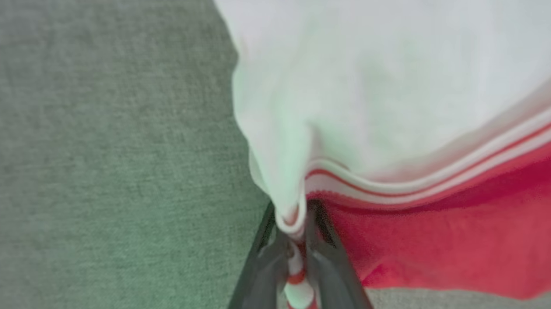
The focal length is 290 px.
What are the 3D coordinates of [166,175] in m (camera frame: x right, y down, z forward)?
(-0.033, 0.006, 0.092)

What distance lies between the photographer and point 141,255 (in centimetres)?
10.1

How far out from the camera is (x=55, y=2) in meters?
0.078

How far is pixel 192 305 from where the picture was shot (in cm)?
10.7

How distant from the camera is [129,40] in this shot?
0.264 feet

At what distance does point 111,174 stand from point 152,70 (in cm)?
3.5

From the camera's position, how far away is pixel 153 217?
9.6 centimetres

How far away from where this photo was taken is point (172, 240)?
0.324 feet

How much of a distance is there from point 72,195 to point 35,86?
1.35 inches

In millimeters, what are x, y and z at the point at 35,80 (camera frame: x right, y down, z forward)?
(-67, -21, 84)

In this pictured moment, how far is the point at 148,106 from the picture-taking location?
86 mm

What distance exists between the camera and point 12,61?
0.082 metres

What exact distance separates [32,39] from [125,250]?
0.068 meters

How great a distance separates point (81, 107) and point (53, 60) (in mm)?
14

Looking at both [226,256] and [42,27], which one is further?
[226,256]

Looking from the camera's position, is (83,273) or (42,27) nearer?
(42,27)

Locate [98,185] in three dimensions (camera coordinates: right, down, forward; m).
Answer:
(-0.055, 0.010, 0.094)

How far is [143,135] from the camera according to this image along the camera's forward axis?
8.8 centimetres

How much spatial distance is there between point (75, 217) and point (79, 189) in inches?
0.41
